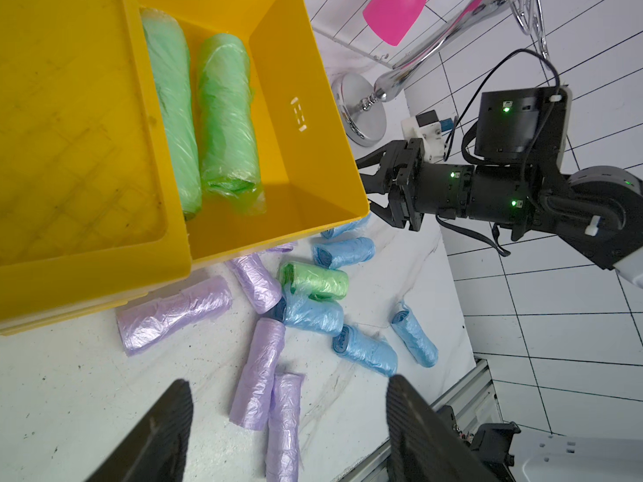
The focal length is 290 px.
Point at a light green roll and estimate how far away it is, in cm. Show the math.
Pixel: (231, 178)
Opposite edges: (217, 34), (233, 200)
Apparent size = √((233 - 217)² + (200 - 34)²) = 167 px
Physical size ≈ 11.0 cm
Distance from the camera = focal length · physical size / apparent size = 290 · 11.0 / 167 = 19.1 cm
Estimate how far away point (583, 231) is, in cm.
24.3
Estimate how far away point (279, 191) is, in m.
0.253
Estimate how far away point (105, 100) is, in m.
0.111
